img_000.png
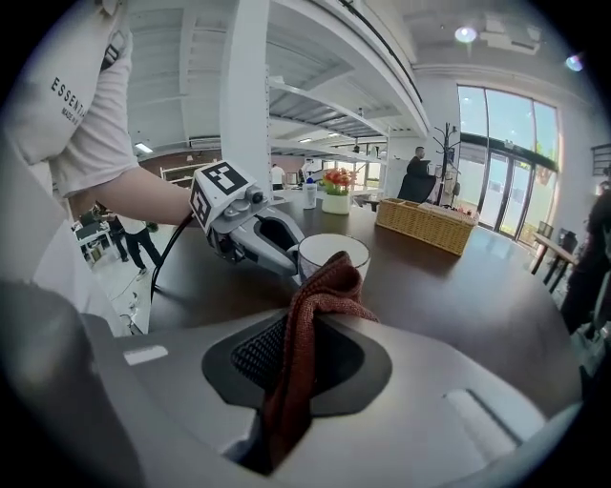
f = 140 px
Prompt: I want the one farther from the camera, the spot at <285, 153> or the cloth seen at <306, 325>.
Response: spot at <285, 153>

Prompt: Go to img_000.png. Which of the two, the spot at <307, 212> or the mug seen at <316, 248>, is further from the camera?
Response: spot at <307, 212>

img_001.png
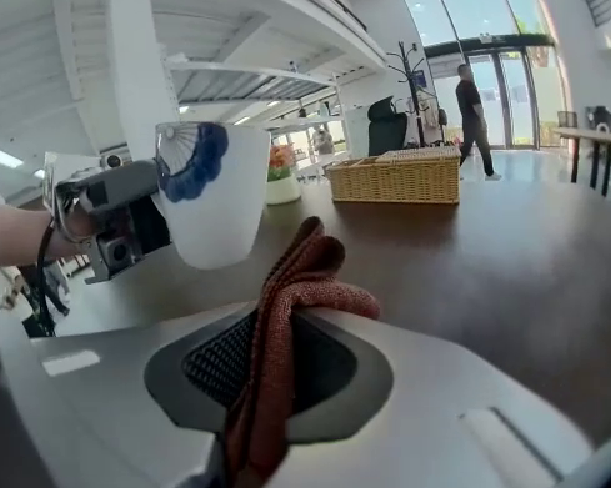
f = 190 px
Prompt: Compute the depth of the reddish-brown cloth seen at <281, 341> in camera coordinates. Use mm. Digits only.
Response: 97

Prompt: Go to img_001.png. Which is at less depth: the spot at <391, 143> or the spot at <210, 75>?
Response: spot at <210, 75>

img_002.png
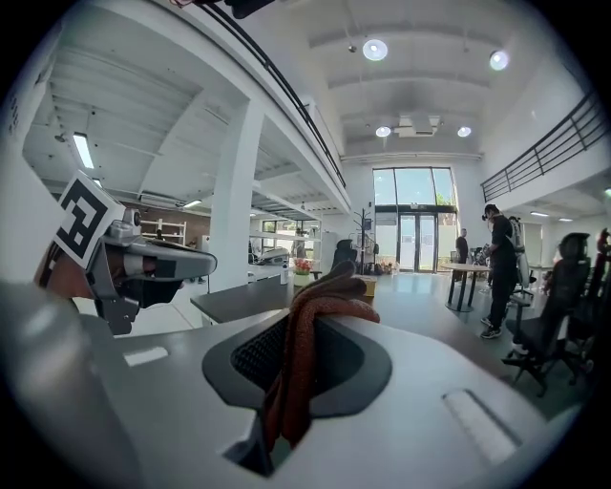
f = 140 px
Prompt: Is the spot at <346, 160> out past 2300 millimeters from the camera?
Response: Yes

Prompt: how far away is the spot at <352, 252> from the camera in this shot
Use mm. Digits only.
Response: 1907

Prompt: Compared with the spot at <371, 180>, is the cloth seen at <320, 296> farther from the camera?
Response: No

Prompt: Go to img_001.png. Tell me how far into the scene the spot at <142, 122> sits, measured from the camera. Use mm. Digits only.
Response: 500

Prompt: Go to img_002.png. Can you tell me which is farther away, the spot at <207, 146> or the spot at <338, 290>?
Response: spot at <207, 146>

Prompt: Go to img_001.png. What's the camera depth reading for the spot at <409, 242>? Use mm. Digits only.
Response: 277

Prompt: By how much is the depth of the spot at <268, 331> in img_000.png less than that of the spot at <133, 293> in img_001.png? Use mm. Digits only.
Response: 207

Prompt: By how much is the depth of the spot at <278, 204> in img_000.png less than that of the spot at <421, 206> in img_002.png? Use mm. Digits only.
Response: 3787

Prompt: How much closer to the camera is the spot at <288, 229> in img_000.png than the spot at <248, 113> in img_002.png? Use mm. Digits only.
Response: 753

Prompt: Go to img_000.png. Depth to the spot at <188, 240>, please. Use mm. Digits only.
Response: 374

